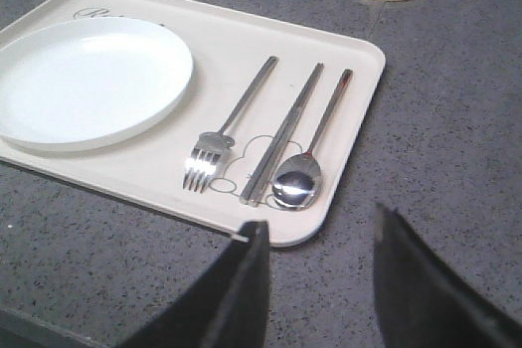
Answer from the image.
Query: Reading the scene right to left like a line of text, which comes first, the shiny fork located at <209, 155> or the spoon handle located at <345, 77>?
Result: the spoon handle
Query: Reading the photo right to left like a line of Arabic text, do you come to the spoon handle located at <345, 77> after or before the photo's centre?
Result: before
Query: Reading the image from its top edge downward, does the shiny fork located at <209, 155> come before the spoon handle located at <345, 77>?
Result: no
